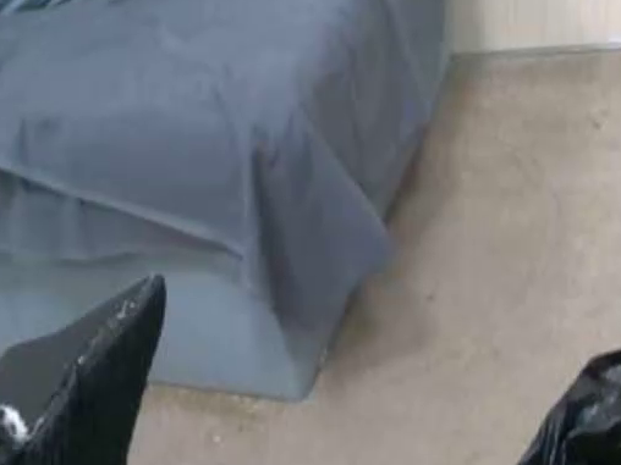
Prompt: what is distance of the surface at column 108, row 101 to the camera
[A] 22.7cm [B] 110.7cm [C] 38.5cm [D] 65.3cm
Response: [D] 65.3cm

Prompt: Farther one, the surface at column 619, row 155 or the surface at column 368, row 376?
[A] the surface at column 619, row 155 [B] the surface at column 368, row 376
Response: [A] the surface at column 619, row 155

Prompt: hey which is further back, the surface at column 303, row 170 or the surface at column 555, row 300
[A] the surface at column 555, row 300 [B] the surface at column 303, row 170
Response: [A] the surface at column 555, row 300

